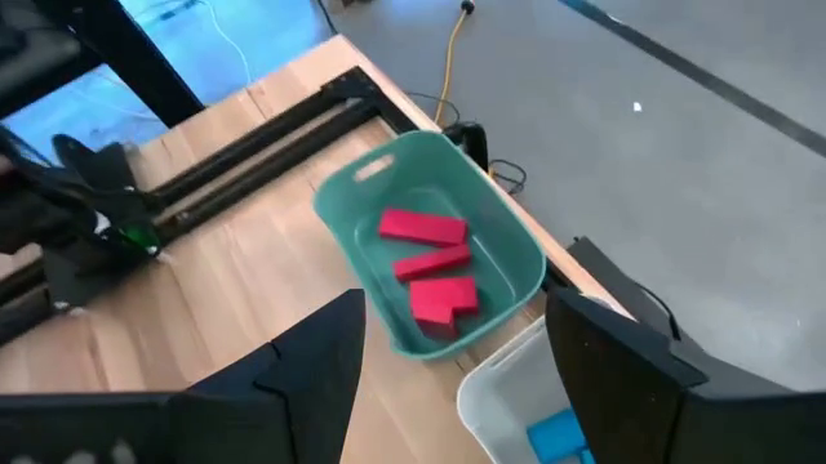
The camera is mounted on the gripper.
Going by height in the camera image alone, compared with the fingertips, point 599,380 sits lower.
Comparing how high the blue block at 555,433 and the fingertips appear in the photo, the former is lower.
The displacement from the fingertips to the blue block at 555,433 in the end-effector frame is 9 centimeters right, 20 centimeters down and 15 centimeters forward.
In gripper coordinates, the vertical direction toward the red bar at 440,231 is down.
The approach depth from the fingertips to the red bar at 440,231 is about 30 centimeters.
